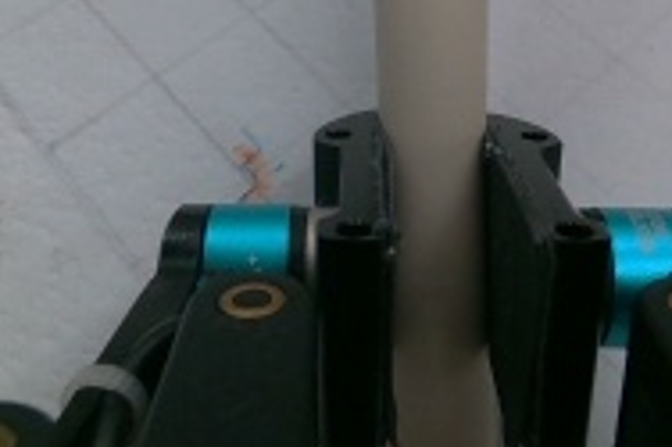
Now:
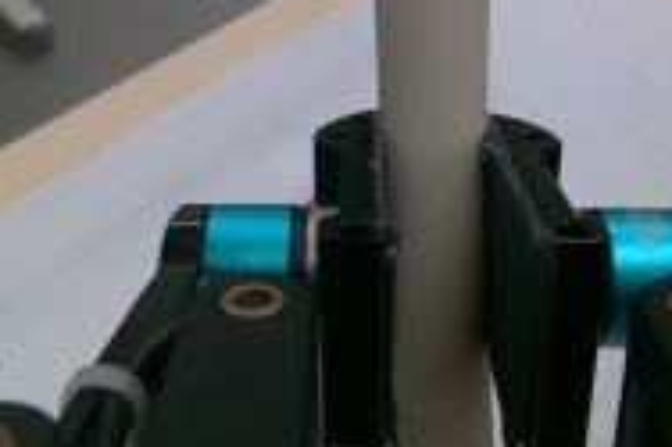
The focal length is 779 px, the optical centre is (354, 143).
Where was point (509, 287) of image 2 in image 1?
on the gripper
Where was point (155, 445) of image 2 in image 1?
on the gripper
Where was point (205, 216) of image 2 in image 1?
on the gripper
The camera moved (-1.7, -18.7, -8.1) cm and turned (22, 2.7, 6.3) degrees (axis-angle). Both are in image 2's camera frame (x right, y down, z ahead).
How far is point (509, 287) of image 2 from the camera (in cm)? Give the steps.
Match in image 1: it moves with the camera, so can't triangulate
Estimated depth: about 8.5 cm
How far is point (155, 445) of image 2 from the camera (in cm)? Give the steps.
Match in image 1: it moves with the camera, so can't triangulate
Estimated depth: about 5.3 cm
